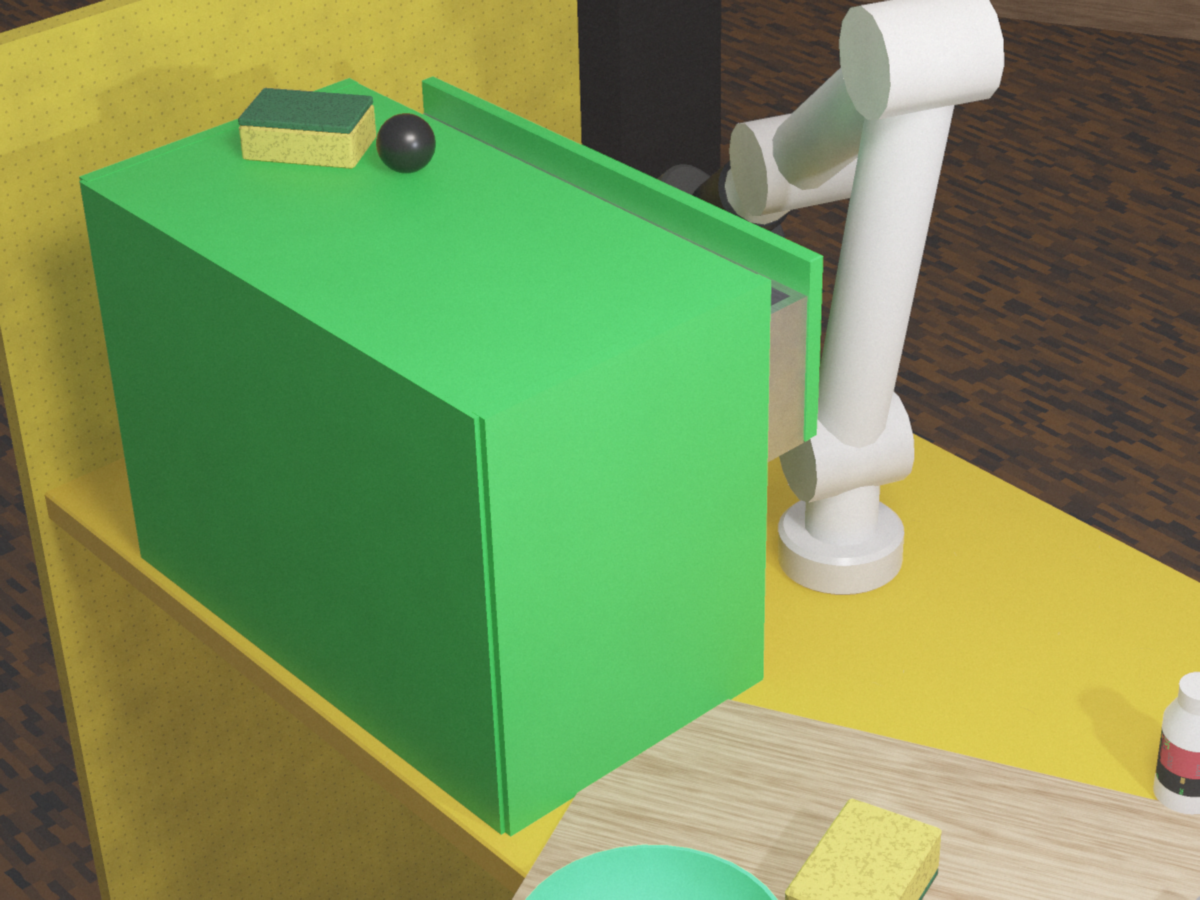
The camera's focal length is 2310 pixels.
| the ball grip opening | 4 centimeters |
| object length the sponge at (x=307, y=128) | 10 centimeters |
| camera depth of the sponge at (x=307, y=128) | 165 centimeters |
